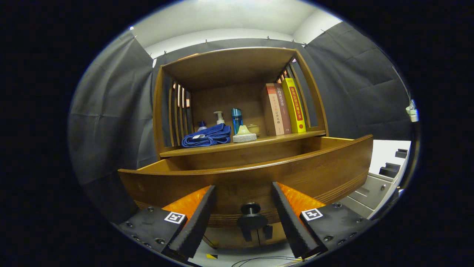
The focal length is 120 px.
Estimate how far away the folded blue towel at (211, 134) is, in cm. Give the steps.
Actual size ≈ 21.0 cm
Edge pixels: (182, 139), (230, 132)
Size in pixels = √((230 − 182)² + (139 − 132)²) = 49 px
Distance from the camera = focal length × actual size / size in pixels = 120 × 21.0 / 49 = 51.4 cm
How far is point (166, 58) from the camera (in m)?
1.024
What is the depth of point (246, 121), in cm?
74.5
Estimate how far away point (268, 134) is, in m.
0.698
